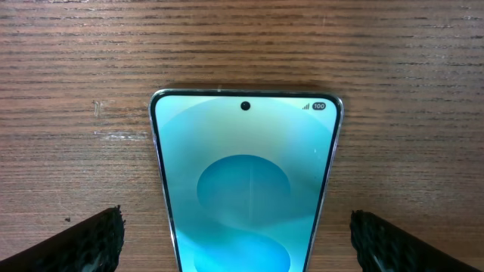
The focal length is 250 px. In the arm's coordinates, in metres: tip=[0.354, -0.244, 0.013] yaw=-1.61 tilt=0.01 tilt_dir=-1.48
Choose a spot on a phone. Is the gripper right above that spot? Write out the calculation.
Phone: at (246, 140)
Going straight down, the gripper lands at: (239, 198)
Offset right in the picture: about 0.002 m
Offset up in the picture: about 0.029 m
Picture right, in the arm's axes = (cos(yaw), sin(yaw)) = (cos(-1.61), sin(-1.61)) = (-0.039, -0.999)
Picture up, in the arm's axes = (-sin(yaw), cos(yaw)) = (0.999, -0.039)
Move = offset right * picture right + offset up * picture up = 0.002 * (-0.039, -0.999) + 0.029 * (0.999, -0.039) = (0.029, -0.003) m
Goal = tip + move = (0.354, -0.244) + (0.029, -0.003) = (0.383, -0.247) m
Length of the move = sqrt(0.029^2 + (-0.003)^2) = 0.029 m
Lined up (within 0.02 m)? 0.029 >= 0.02, so no
